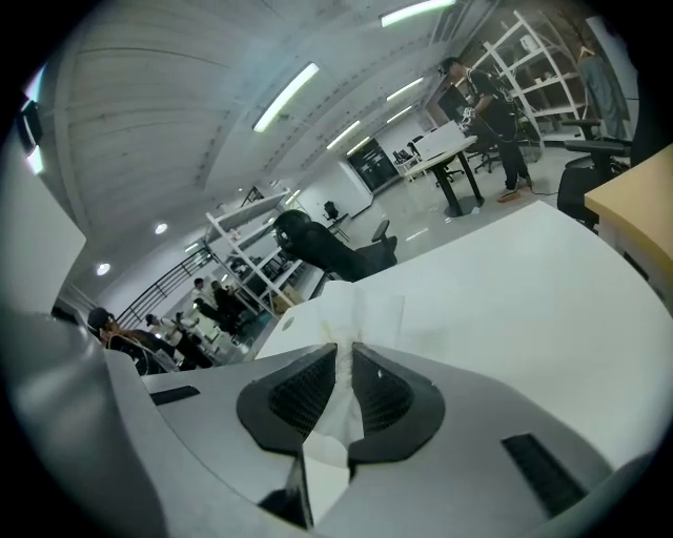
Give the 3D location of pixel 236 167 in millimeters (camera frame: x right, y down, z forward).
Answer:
(-2169, -2035, 2525)

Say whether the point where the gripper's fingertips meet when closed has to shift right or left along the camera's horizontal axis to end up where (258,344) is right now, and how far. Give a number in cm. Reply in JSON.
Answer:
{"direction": "left", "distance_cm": 129.0}

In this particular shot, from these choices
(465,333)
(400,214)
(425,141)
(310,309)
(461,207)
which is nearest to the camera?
(465,333)

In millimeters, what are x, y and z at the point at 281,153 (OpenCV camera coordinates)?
(-1507, -2764, 3203)

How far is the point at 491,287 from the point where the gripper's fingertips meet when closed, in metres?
0.207

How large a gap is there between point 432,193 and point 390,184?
2993mm

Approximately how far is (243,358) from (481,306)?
2.694 metres

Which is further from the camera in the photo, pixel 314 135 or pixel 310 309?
pixel 314 135

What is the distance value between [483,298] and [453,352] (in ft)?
0.257

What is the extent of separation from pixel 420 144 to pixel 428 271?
6.536 feet

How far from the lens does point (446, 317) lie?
7.13 inches

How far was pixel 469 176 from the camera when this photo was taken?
4.777 feet

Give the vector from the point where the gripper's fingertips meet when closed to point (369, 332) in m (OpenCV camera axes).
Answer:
(0.027, -0.003, 0.013)

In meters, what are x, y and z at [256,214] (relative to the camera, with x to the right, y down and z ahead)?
(-1.694, -1.037, 2.759)

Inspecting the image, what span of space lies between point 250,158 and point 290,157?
1.453m

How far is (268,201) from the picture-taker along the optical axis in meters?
2.716

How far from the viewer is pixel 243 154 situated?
93.39 inches

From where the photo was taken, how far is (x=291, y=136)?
292.8 centimetres

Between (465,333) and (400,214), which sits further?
(400,214)

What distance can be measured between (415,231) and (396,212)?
1.397 meters

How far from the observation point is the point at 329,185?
5.291m

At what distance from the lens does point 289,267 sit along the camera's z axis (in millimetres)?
2573

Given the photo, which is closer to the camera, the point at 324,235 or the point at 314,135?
the point at 324,235

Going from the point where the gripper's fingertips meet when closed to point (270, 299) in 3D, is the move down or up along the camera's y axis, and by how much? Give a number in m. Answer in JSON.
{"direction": "down", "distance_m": 0.419}

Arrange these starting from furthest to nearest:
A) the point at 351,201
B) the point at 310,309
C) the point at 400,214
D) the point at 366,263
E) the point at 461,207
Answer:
the point at 351,201, the point at 400,214, the point at 461,207, the point at 366,263, the point at 310,309

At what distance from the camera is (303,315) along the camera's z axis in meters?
0.474

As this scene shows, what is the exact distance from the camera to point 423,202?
2781mm
